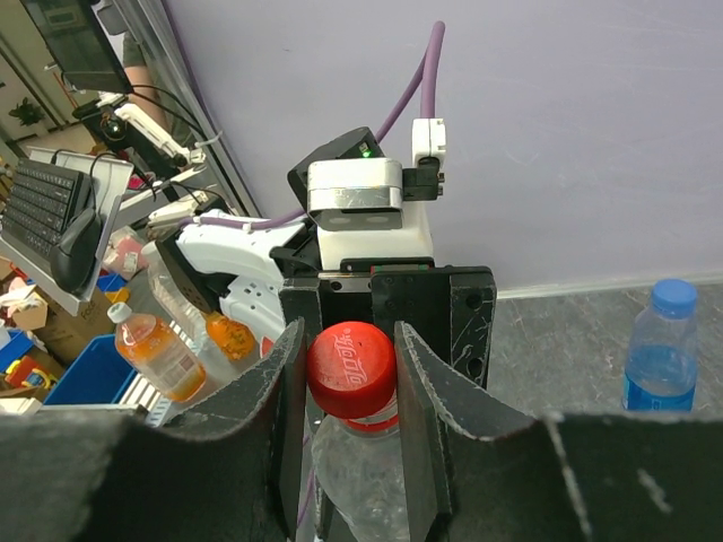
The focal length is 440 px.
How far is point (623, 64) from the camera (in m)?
0.531
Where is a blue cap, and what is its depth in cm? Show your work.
Location: (673, 296)
Edge pixels: (673, 279), (673, 317)
Span in pixels = 317 - 279 = 38 px
Actual span: about 3.3 cm
Distance = focal length * actual span / span in pixels = 440 * 3.3 / 38 = 38.2 cm
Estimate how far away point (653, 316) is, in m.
0.396
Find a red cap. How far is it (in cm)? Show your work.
Location: (350, 360)
Edge pixels: (351, 322), (351, 418)
Span in pixels = 418 - 322 = 96 px
Actual span: about 2.9 cm
Distance = focal length * actual span / span in pixels = 440 * 2.9 / 96 = 13.3 cm
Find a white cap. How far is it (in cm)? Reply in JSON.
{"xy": [119, 313], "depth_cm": 67.6}
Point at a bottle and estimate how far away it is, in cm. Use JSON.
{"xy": [661, 367], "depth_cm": 41.4}
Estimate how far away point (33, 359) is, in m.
2.016
